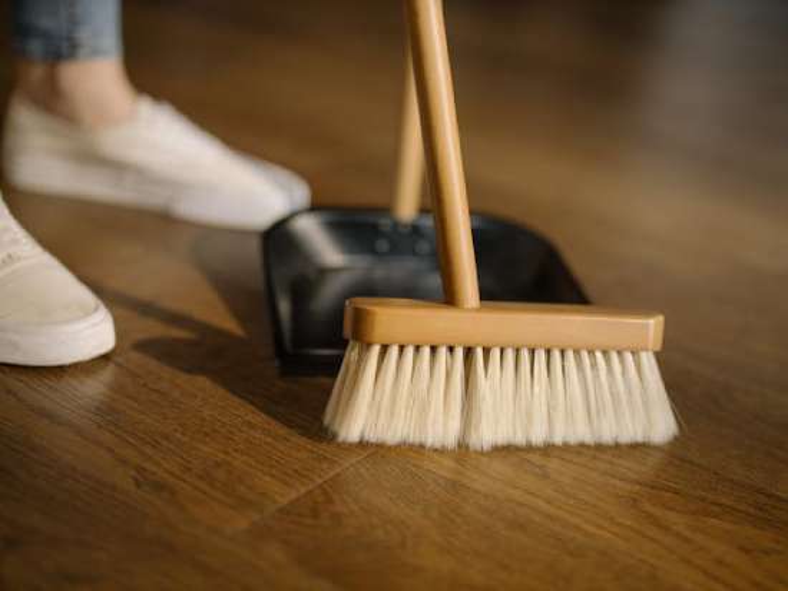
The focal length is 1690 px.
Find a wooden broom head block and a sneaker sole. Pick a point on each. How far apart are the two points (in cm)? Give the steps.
Wooden broom head block: pixel (502, 324), depth ≈ 123.0 cm
Sneaker sole: pixel (141, 189), depth ≈ 170.0 cm
Offset across the image ≈ 35.7 cm
Depth offset = 170.0 - 123.0 = 47.0 cm
Distance = √(offset across the image² + depth offset²) = √(35.7² + 47.0²) = 59.0 cm
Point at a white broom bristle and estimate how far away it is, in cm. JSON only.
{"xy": [499, 397], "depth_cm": 124.4}
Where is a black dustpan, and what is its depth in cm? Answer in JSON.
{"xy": [388, 262], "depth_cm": 159.9}
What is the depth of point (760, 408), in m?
1.381
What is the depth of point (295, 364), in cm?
133.5
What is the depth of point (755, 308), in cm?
159.1
